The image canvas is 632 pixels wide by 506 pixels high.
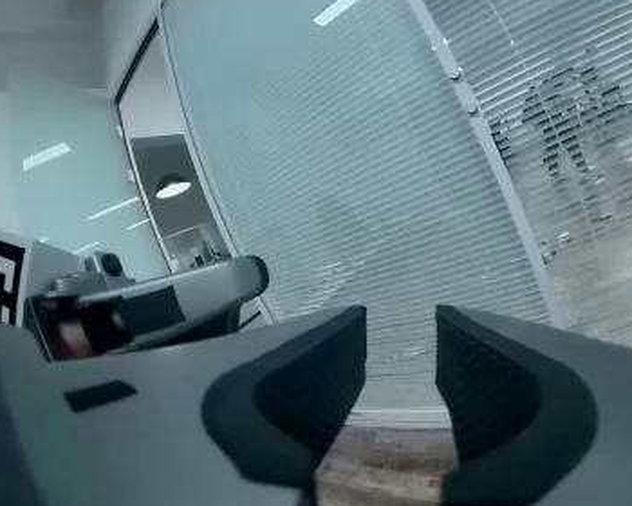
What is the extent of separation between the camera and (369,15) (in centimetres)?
56.7

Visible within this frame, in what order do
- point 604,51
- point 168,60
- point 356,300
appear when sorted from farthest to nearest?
point 168,60 → point 356,300 → point 604,51

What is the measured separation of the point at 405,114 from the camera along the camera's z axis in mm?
626

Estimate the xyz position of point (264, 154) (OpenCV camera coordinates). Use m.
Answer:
(-0.197, -0.344, 0.965)

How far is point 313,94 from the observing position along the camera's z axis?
765 millimetres

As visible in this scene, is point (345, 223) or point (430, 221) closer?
point (430, 221)

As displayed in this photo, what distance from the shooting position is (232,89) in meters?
0.960

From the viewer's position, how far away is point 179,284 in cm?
15.1

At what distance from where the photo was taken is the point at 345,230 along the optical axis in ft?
2.899

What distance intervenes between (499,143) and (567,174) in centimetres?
18.8

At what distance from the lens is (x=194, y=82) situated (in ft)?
3.566

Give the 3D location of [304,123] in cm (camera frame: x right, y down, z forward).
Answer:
(-5.3, -40.6, 82.2)

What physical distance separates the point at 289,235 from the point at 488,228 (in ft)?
2.242

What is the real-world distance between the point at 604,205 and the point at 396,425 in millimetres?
1165

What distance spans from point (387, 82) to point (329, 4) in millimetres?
334

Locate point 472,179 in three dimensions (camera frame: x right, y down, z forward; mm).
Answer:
(390, -173, 592)

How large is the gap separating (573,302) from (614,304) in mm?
122

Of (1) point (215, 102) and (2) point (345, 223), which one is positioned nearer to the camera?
(2) point (345, 223)

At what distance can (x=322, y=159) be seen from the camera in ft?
2.733

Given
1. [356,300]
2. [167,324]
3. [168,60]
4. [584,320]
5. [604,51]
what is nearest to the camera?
[167,324]

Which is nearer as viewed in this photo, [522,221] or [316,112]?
[522,221]

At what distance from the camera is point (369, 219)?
81.7cm

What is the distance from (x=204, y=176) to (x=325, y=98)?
2.321ft
